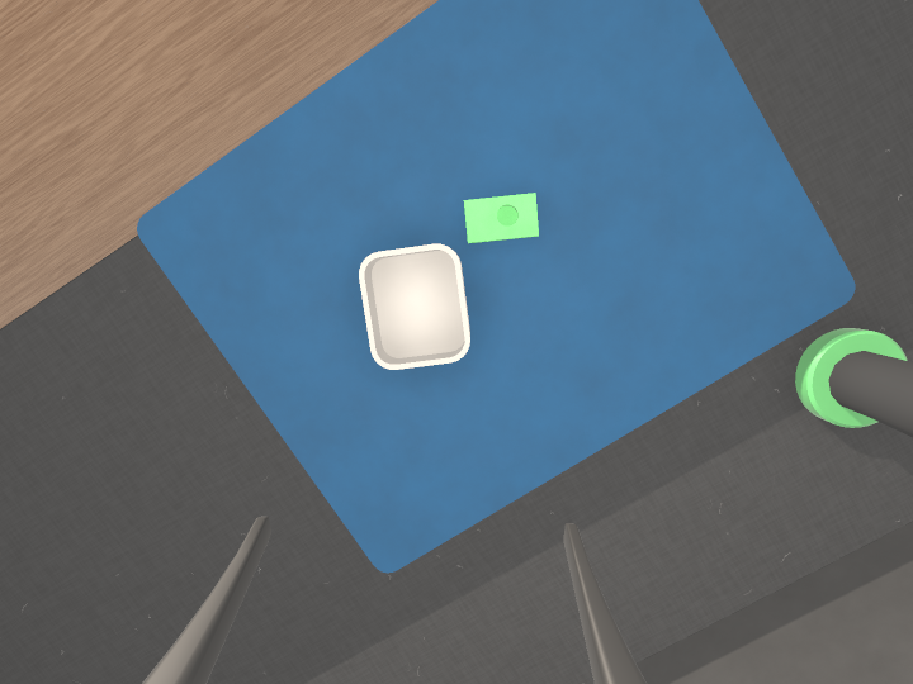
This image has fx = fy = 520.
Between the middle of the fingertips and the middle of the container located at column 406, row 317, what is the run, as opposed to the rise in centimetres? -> 4.7
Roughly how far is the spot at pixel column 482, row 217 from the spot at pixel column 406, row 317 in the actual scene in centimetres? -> 11.5
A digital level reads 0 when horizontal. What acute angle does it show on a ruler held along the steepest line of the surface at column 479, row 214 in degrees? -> 0
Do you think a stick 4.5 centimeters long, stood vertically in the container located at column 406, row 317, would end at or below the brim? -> No.
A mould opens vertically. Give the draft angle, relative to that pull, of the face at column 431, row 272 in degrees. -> 90
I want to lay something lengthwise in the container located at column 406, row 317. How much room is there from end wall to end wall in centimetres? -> 9.5
